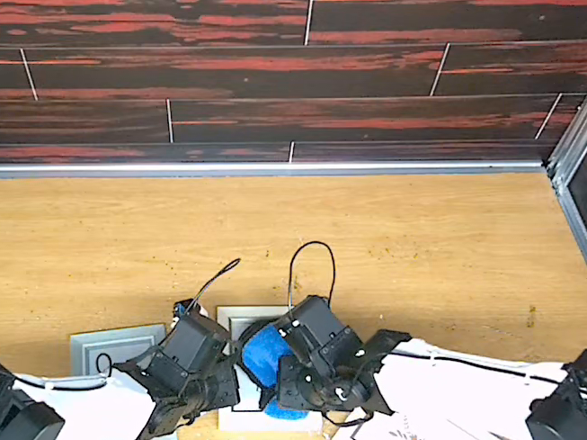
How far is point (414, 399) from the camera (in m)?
0.617
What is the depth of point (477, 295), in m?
1.054
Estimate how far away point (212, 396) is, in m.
0.836
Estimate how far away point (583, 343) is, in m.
0.996
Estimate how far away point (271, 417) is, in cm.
90.0
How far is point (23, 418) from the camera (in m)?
0.490
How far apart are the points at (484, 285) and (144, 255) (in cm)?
56.2
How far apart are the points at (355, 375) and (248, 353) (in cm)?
28.5
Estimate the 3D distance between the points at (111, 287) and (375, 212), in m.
0.481
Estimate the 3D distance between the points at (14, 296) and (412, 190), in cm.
72.4
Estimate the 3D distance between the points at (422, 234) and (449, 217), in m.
0.061
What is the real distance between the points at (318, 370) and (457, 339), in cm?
38.0
